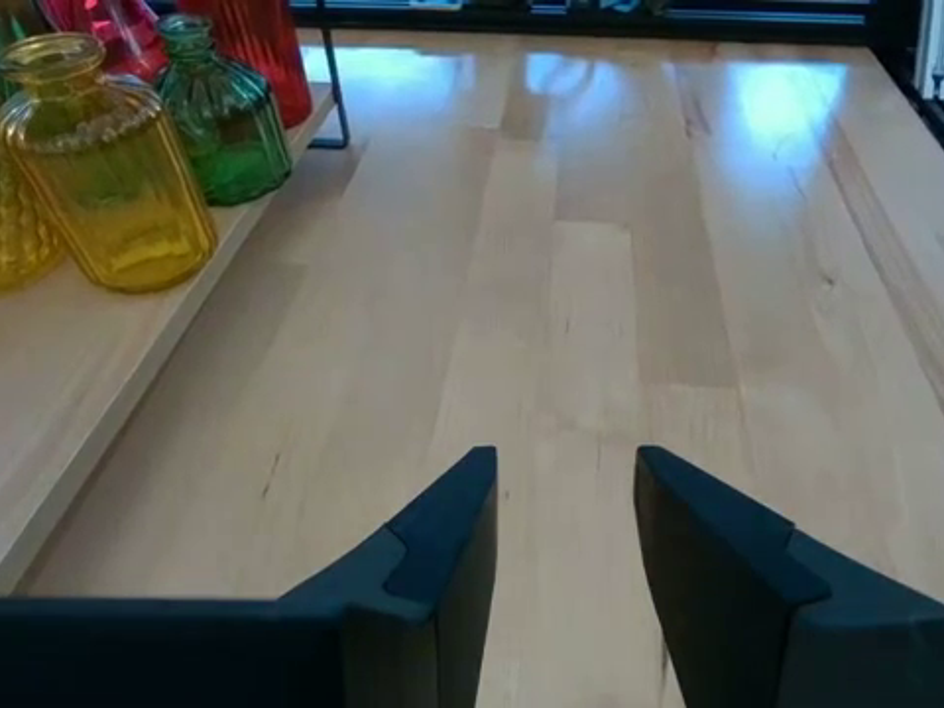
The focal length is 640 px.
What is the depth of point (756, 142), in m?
0.463
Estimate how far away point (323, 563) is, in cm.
24.9
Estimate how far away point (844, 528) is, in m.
0.257
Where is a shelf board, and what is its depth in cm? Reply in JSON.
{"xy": [12, 376], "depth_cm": 25.5}
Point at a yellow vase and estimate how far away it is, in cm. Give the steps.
Location: (87, 124)
Opposite edges: (42, 196), (170, 119)
Size in the image = √((170 - 42)² + (196 - 119)²) = 149 px
True size ≈ 5.8 cm
Depth = focal length × true size / size in the image = 640 × 5.8 / 149 = 24.9 cm
